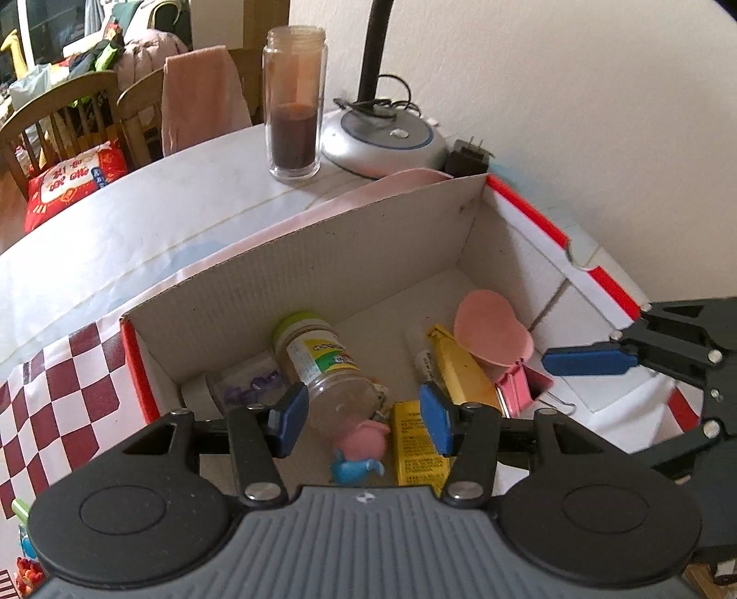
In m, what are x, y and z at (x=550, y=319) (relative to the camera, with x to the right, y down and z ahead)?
(0.153, 0.010, 0.255)

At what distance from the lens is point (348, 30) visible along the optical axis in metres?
0.588

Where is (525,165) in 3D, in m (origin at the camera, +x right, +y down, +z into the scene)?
(0.266, -0.234, 0.494)

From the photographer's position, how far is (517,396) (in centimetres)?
21.3

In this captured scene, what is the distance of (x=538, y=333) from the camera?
0.272 meters

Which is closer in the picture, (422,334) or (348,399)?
(348,399)

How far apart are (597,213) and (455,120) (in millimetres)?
299

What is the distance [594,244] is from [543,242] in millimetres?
265

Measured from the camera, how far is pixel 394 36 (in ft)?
1.721

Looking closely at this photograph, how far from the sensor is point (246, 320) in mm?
208

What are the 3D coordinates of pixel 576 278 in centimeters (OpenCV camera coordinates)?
(15.4, -2.0, 21.6)

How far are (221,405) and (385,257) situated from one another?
157mm

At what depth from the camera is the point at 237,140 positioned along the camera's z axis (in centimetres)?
41.8

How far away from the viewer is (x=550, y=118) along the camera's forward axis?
0.412m

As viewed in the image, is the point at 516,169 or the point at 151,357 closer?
the point at 151,357

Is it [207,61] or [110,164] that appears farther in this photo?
[110,164]

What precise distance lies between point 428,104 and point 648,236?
45.6 centimetres

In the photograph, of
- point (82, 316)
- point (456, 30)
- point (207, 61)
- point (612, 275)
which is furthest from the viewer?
point (207, 61)

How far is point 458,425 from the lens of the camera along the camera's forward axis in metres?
0.096

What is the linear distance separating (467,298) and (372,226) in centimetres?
10.8

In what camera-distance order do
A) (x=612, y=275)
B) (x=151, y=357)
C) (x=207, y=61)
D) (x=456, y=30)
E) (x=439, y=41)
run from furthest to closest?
(x=207, y=61) → (x=439, y=41) → (x=456, y=30) → (x=612, y=275) → (x=151, y=357)

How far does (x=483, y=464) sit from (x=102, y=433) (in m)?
0.272

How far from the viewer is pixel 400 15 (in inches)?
18.99
